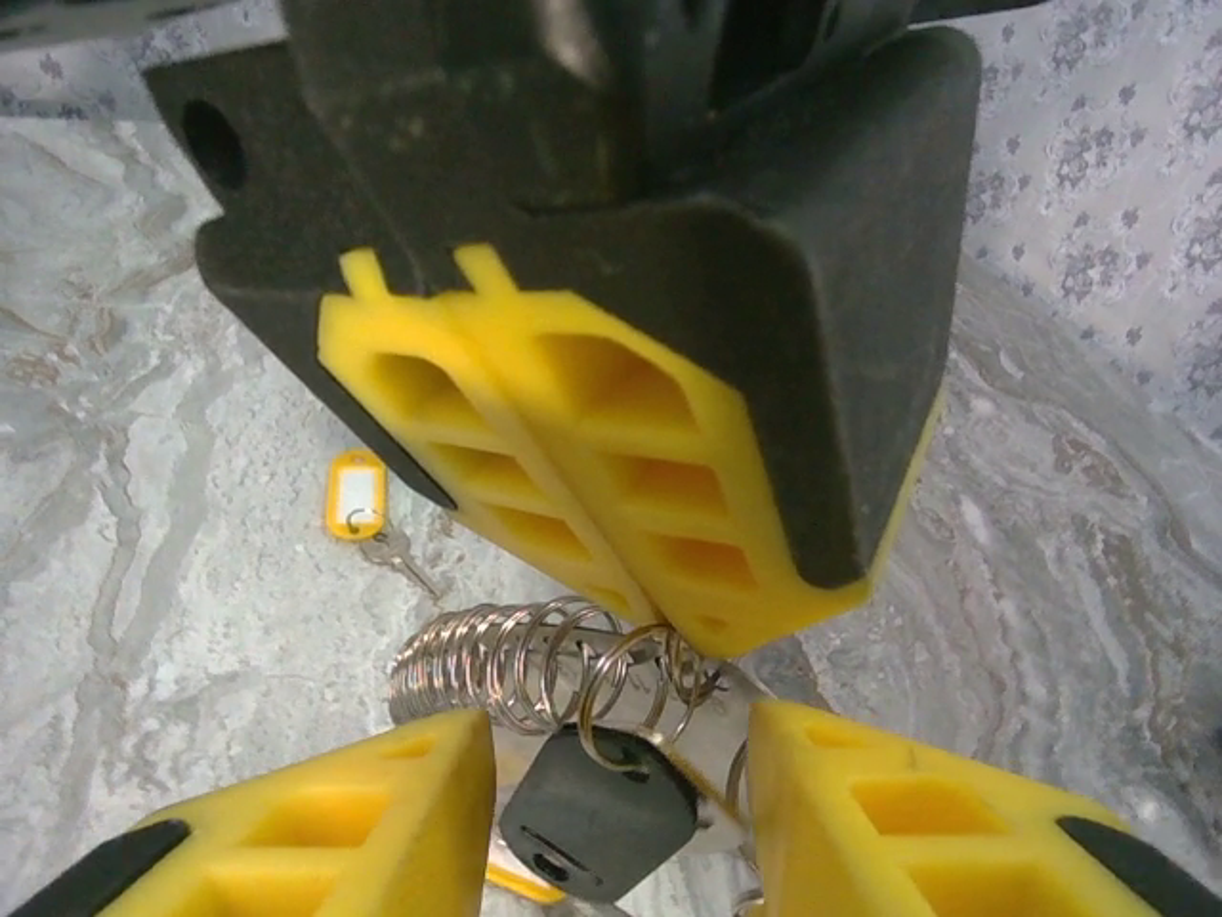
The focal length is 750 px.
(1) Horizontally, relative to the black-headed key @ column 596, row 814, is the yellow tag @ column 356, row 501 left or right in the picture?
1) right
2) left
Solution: 2) left
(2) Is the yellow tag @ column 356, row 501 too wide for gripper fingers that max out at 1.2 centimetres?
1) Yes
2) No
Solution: 1) Yes
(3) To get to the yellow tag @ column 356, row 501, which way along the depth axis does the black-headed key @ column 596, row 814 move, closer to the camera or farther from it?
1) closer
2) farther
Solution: 2) farther
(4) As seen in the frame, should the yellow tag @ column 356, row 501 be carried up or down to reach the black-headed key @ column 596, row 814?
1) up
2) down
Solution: 2) down
